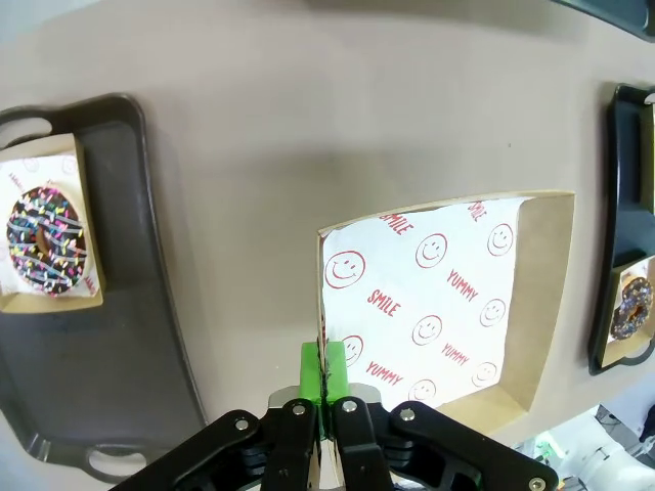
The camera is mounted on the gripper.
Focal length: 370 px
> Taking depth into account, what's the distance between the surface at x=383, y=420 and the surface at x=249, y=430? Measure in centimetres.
3.7 centimetres.
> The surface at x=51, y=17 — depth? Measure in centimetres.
23.1 centimetres.
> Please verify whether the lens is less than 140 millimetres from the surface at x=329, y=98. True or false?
False.
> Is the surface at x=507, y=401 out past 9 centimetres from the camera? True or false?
True.
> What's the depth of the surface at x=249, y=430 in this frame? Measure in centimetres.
9.0 centimetres.
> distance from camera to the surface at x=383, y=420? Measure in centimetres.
9.7 centimetres.
